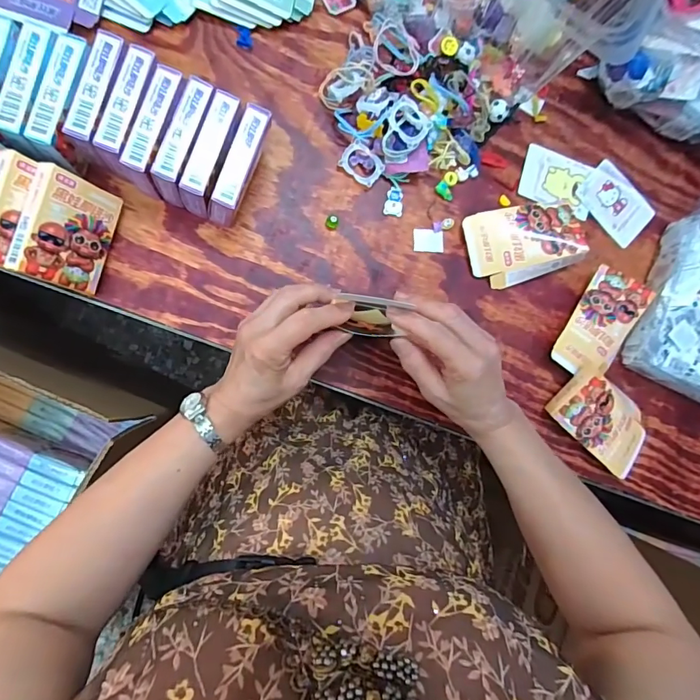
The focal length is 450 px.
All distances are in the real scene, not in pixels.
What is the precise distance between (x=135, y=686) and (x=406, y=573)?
144 mm

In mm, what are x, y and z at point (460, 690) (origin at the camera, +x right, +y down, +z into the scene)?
(50, 153, 204)

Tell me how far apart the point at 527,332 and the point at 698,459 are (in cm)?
26.8

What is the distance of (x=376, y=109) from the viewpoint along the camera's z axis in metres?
0.456

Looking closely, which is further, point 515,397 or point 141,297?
point 515,397

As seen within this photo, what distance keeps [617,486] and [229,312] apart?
0.462 meters

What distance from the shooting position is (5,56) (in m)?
0.359

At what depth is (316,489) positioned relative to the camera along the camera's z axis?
0.375m

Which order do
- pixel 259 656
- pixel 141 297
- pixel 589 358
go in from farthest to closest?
pixel 589 358 → pixel 141 297 → pixel 259 656

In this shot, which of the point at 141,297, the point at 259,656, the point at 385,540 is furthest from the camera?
the point at 141,297

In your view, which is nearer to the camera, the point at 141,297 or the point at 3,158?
the point at 3,158

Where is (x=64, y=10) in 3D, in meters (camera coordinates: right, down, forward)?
(-0.263, -0.313, 0.417)

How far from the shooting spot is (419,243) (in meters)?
0.482

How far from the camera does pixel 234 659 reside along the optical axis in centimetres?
19.9

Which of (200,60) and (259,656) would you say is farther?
(200,60)

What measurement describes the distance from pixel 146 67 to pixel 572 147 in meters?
0.455

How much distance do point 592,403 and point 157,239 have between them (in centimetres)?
47.1

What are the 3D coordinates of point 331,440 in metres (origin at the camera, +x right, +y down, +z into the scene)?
(-0.019, 0.092, 0.458)

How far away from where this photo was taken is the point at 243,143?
38.9 centimetres

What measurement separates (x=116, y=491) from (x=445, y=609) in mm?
240

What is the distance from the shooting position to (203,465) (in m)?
0.359

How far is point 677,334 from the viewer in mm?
503

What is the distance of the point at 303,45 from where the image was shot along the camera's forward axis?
474 millimetres
